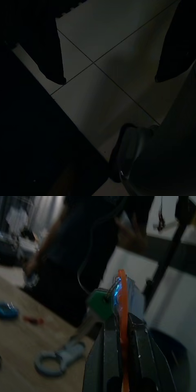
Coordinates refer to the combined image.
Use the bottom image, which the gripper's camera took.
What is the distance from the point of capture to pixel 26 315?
1.777 ft

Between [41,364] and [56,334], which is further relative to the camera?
[56,334]

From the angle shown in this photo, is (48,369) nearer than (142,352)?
No

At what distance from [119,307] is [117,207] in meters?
0.861

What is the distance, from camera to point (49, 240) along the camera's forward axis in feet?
3.030

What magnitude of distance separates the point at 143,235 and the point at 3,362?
2.820 feet

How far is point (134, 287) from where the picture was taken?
0.141 metres

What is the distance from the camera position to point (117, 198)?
853mm

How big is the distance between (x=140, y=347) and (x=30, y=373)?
1.064 feet

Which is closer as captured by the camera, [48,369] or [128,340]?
[128,340]

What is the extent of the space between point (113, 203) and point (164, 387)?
2.995 ft

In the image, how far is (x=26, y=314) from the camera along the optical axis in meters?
0.548

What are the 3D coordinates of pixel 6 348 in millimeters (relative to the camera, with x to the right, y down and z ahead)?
(-185, 111, 380)

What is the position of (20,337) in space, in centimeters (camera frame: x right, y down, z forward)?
(-17.7, 10.2, 43.1)

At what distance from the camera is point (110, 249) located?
90.1 centimetres

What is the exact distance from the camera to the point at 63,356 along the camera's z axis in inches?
16.43

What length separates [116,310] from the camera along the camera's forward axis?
10.4cm
